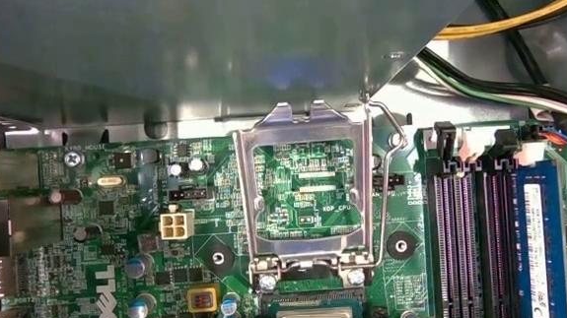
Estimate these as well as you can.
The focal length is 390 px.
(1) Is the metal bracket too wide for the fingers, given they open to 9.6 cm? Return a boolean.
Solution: false
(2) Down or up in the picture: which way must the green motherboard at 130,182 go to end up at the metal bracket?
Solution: up
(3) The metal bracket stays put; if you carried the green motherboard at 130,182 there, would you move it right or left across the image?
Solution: right
